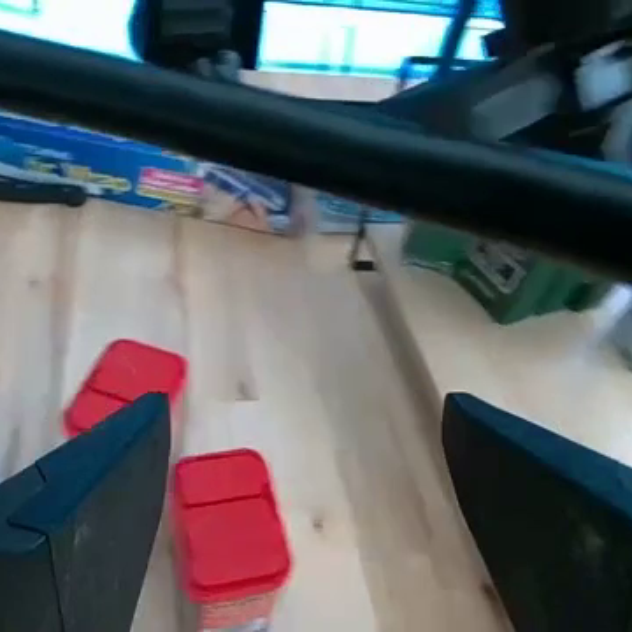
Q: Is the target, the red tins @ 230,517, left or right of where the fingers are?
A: Left
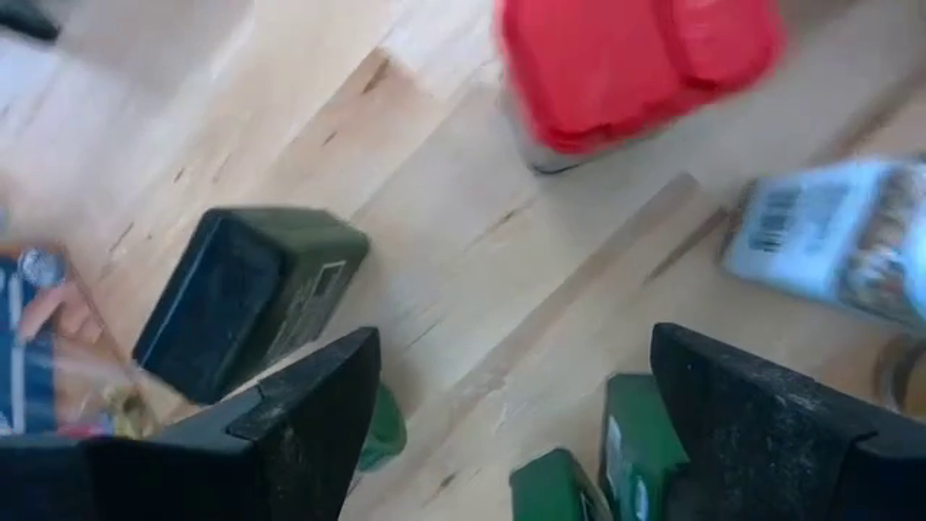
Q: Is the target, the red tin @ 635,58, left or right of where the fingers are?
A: Right
